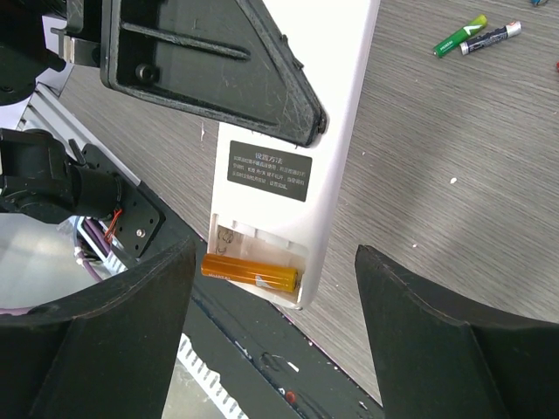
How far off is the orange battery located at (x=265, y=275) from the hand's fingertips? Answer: Close to 1.4 cm.
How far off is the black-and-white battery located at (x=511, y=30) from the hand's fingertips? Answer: Close to 26.6 cm.
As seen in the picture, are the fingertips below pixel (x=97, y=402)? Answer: No.
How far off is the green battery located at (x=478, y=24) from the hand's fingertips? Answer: Close to 26.5 cm.
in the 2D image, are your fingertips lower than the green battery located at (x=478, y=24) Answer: Yes.
